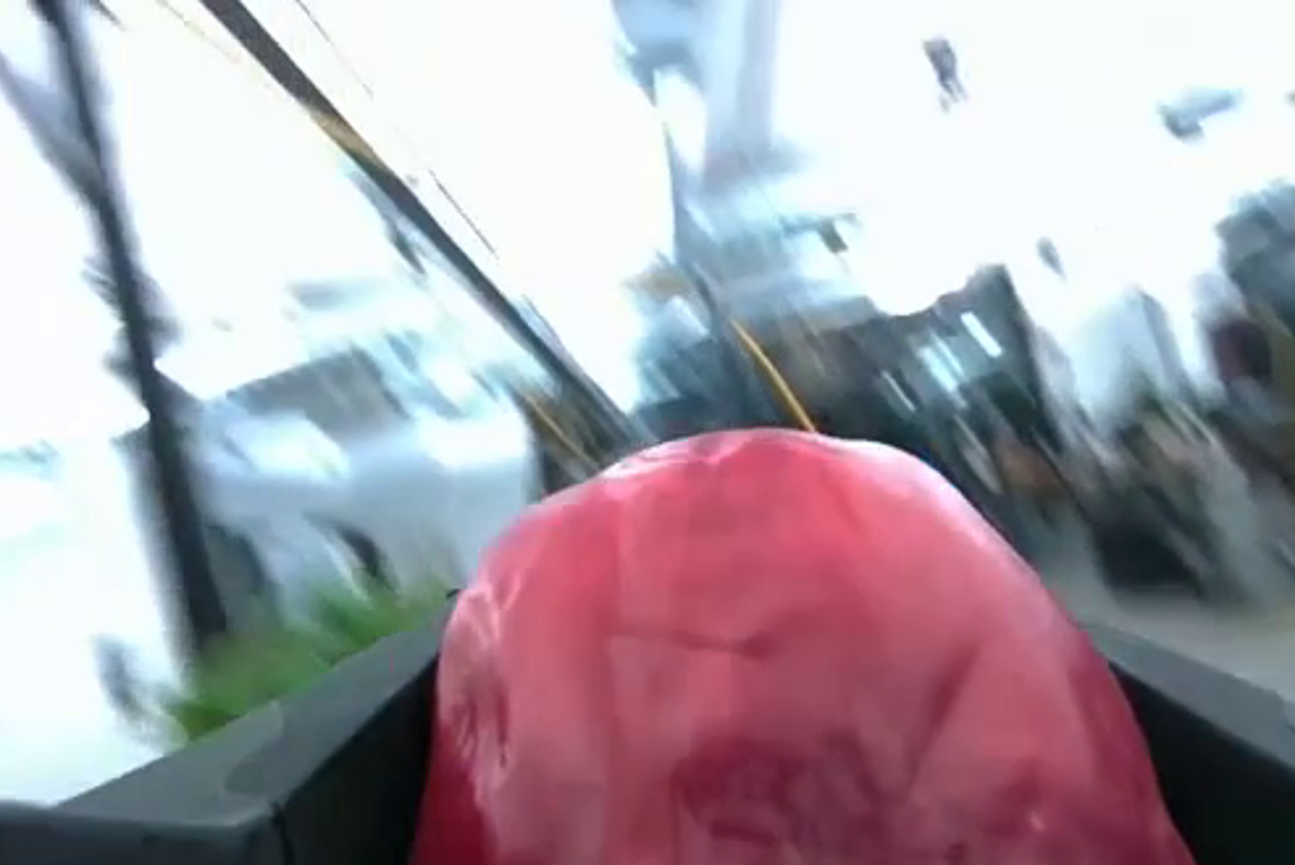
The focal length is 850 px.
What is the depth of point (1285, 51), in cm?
371.2
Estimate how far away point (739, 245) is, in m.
4.523
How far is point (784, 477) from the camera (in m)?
0.079
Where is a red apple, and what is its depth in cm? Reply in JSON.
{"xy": [784, 698], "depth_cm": 6.7}
